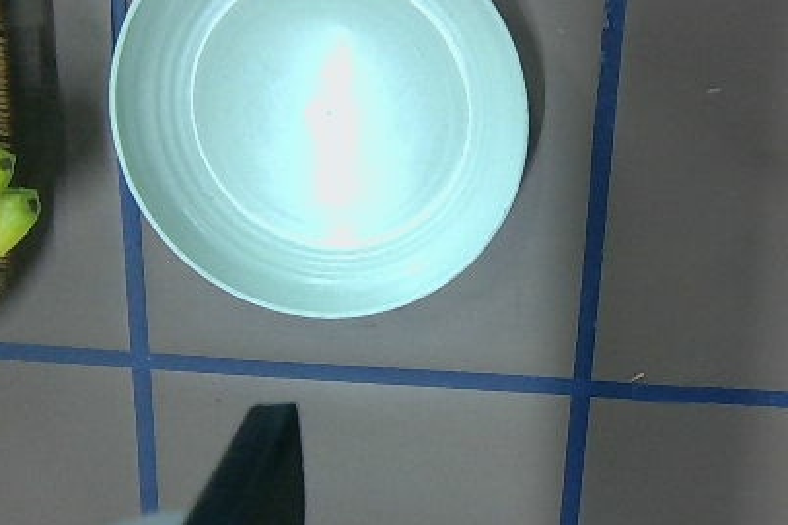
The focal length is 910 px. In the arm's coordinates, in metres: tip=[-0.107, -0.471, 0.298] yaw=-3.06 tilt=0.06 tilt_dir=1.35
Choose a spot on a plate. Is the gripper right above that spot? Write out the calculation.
Plate: at (318, 96)
Going straight down, the gripper lands at: (554, 121)
Error right in the image ~ -0.116 m
Error up in the image ~ 0.015 m
Image right, in the arm's axes = (cos(yaw), sin(yaw)) = (cos(-3.06), sin(-3.06)) = (-0.997, -0.082)
Image up, in the arm's axes = (-sin(yaw), cos(yaw)) = (0.082, -0.997)
Move = error right * image right + error up * image up = -0.116 * (-0.997, -0.082) + 0.015 * (0.082, -0.997) = (0.117, -0.005) m
New position = tip + move = (-0.107, -0.471) + (0.117, -0.005) = (0.010, -0.476) m
Length of the move = sqrt(0.117**2 + (-0.005)**2) = 0.117 m
Lined up (within 0.02 m)? 0.117 >= 0.02, so no
